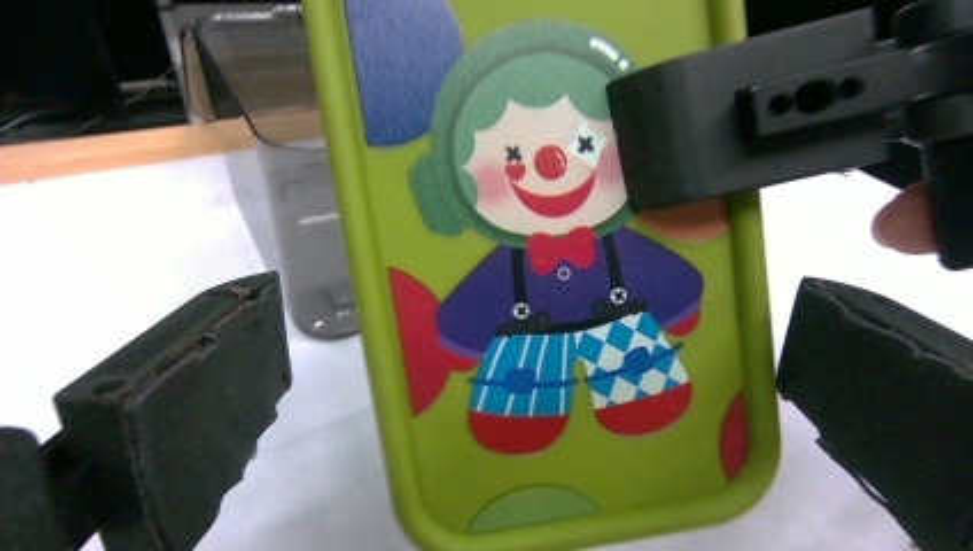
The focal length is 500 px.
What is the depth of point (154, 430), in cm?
6.0
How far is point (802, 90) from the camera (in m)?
0.069
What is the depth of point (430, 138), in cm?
7.9
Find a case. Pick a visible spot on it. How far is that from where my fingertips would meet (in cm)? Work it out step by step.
Where the fingertips would meet: pixel (529, 309), depth ≈ 11.4 cm
Case: pixel (565, 320), depth ≈ 8.1 cm
Ahead = object depth − fingertip depth = 8.1 − 11.4 = -3.3 cm
Right of the fingertips ≈ 0.3 cm
Down from the fingertips ≈ 0.0 cm
Straight-line distance = √(ahead² + right² + down²) = √((-3.3)² + 0.3² + 0.0²) = 3.3 cm
